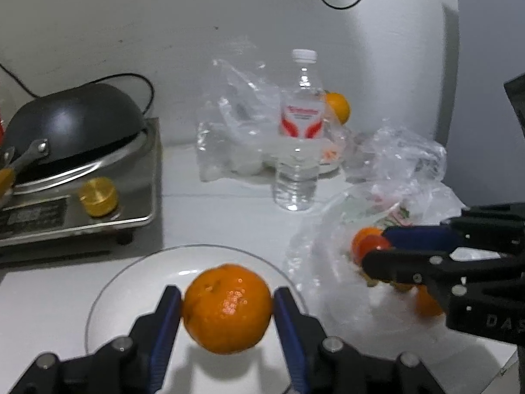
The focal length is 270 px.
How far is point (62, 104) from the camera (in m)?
0.323
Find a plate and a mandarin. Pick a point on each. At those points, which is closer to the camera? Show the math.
Plate: at (124, 290), depth ≈ 22.7 cm
Mandarin: at (227, 308), depth ≈ 10.8 cm
Depths: 10.8 < 22.7
Closer to the camera: mandarin
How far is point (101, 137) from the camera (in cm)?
35.4
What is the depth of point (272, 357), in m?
0.187
